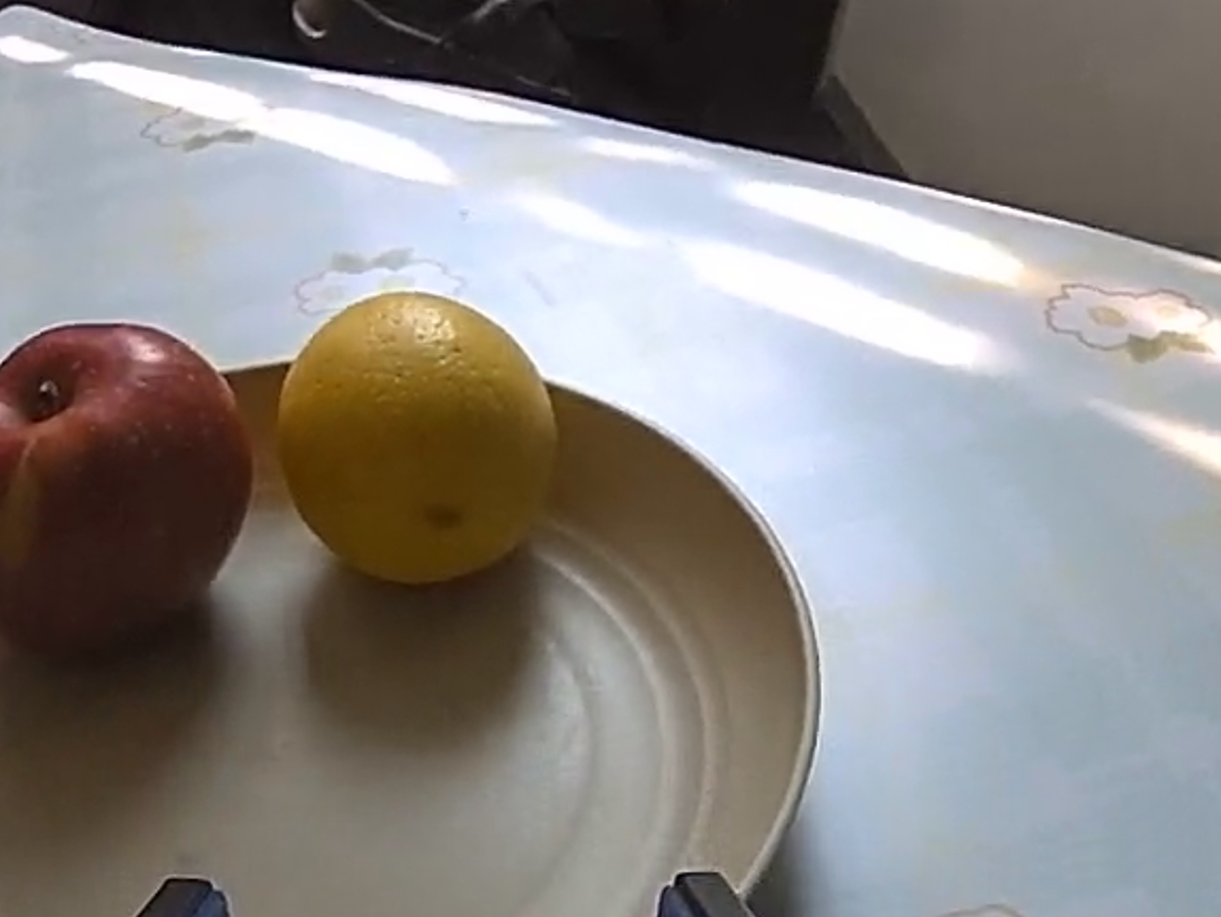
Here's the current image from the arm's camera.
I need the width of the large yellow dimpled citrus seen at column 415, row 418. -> About 5.5 centimetres across.
